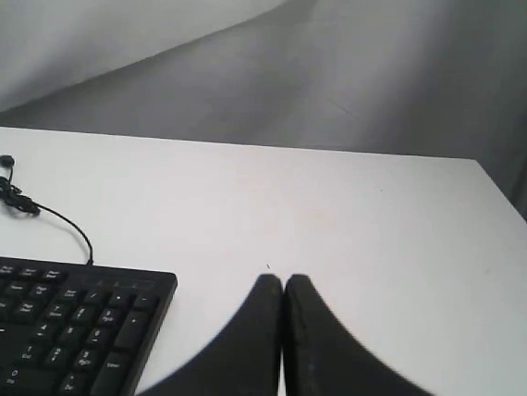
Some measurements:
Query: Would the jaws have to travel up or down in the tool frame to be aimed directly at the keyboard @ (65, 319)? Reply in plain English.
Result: In the gripper's own frame, pointing straight at the keyboard @ (65, 319) requires the gripper to move down.
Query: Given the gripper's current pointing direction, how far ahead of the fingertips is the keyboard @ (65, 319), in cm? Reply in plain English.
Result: Measured along the approach axis, the fingertips are short of the keyboard @ (65, 319) by 18.3 centimetres.
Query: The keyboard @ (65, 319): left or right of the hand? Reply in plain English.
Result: To line up with the keyboard @ (65, 319), the gripper must shift left.
